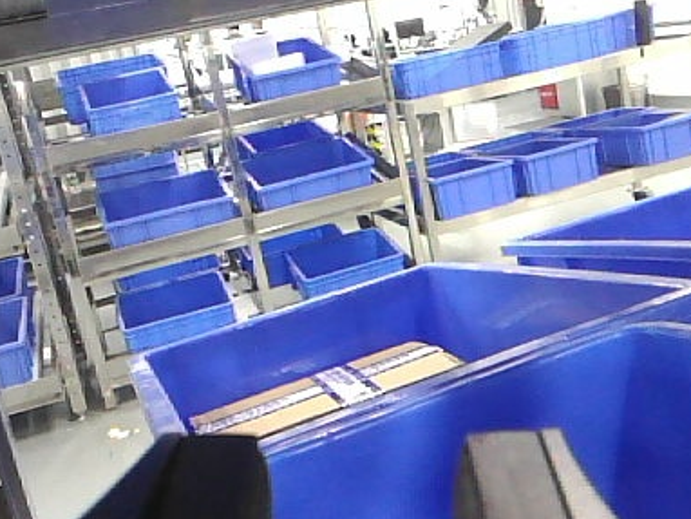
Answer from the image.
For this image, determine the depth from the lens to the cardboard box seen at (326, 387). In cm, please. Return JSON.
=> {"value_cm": 93.2}
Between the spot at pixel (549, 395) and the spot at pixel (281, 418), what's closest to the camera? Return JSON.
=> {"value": "spot at pixel (549, 395)"}
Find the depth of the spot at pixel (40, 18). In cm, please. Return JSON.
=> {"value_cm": 78.4}
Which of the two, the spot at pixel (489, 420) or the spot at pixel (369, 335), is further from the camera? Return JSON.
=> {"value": "spot at pixel (369, 335)"}
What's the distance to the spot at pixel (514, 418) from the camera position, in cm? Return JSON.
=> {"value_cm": 51.1}
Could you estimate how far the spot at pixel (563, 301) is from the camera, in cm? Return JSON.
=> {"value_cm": 72.5}
